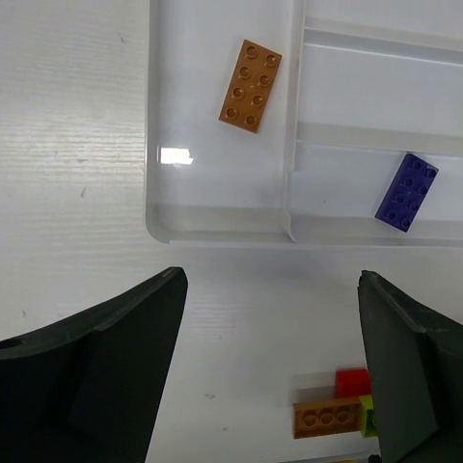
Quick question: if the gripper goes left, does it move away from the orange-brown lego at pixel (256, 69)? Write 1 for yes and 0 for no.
0
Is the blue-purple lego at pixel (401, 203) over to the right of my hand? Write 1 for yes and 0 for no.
1
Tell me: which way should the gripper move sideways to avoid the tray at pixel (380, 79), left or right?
left
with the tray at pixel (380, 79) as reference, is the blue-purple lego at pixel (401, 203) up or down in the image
down
